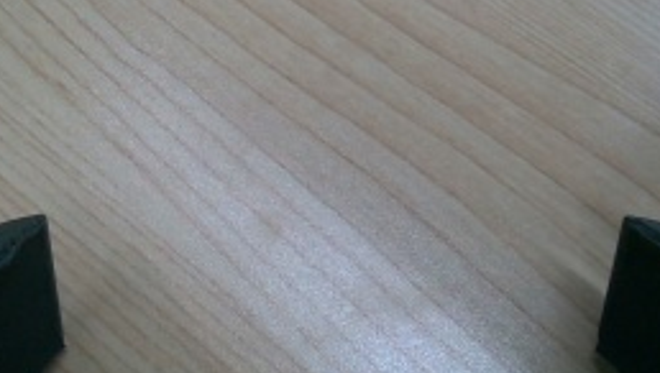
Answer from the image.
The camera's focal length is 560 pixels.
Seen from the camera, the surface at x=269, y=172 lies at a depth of 0.11 metres.
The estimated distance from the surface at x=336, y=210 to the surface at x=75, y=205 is 0.05 metres.
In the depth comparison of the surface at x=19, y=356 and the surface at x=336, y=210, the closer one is the surface at x=19, y=356.
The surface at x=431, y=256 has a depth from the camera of 0.10 metres.
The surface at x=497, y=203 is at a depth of 0.11 metres.
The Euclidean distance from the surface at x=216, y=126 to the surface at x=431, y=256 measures 0.05 metres.
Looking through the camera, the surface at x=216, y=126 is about 0.11 metres away.
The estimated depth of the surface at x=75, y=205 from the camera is 0.10 metres.
